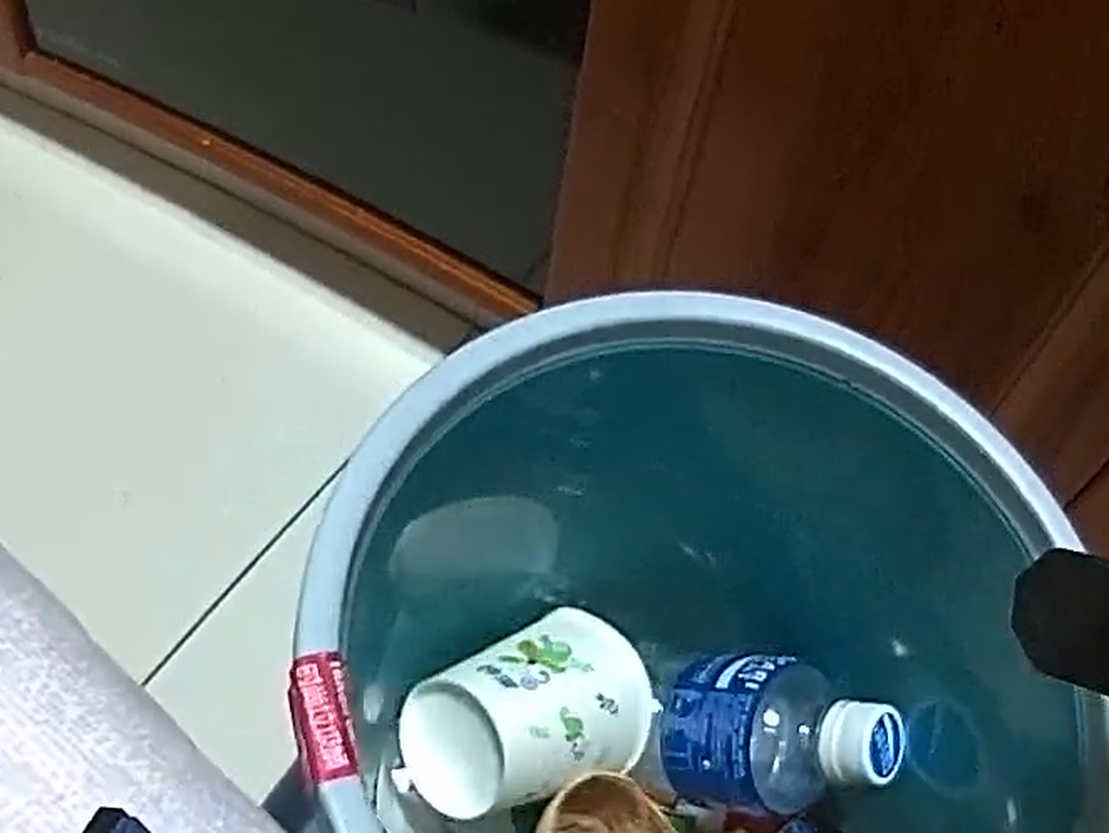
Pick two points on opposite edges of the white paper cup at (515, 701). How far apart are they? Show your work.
Real size ≈ 5.8 cm
Edges: (486, 647), (560, 785)
Size in the image = sqrt((560 - 486)^2 + (785 - 647)^2) = 157 px
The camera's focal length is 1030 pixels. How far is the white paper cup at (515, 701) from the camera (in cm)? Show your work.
Distance from the camera = focal length * real size / size in the image = 1030 * 5.8 / 157 = 38.1 cm
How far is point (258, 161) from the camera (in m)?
0.796
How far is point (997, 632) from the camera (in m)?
0.312
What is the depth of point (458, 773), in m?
0.371
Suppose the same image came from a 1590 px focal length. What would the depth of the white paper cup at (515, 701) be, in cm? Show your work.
Distance from the camera = focal length * real size / size in the image = 1590 * 5.8 / 157 = 58.7 cm
